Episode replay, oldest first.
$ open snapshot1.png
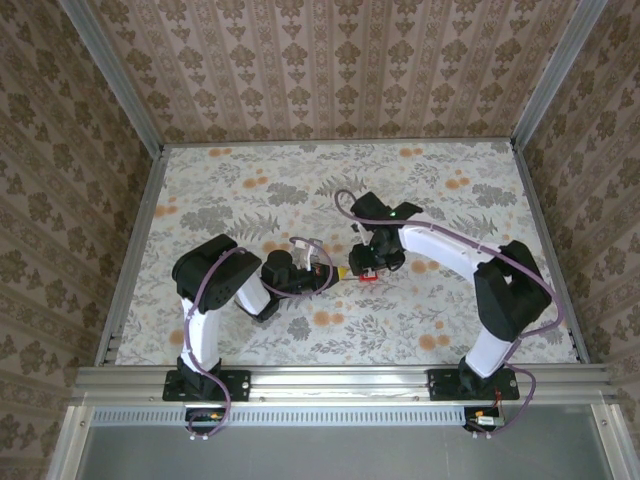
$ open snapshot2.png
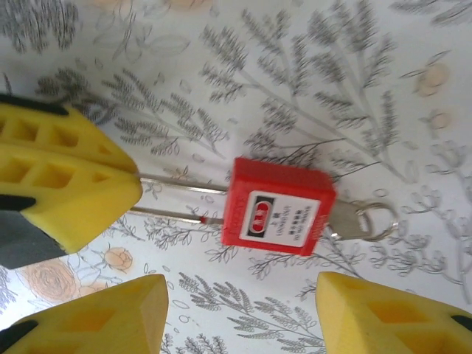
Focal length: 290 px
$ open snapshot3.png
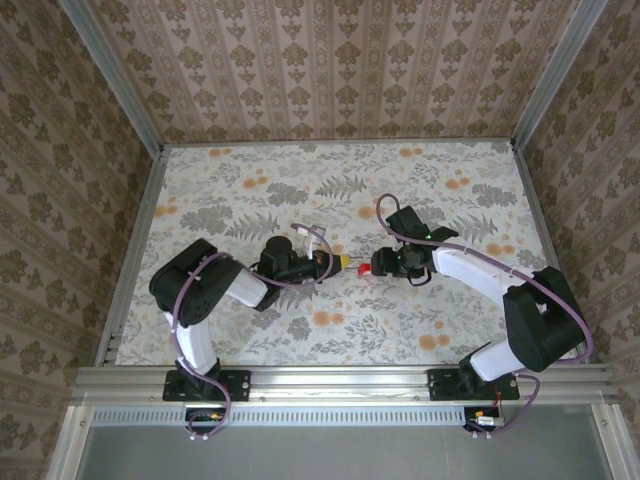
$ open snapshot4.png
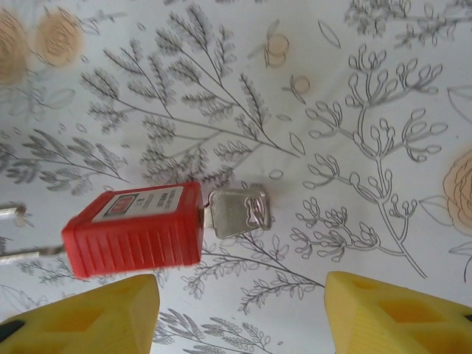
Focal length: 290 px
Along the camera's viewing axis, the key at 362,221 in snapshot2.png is 0.149m out.
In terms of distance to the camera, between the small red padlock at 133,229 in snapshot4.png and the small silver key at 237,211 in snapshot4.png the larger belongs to the small silver key.
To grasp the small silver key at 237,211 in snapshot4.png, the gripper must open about 0.022m.
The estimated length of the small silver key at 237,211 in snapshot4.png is 0.031m.
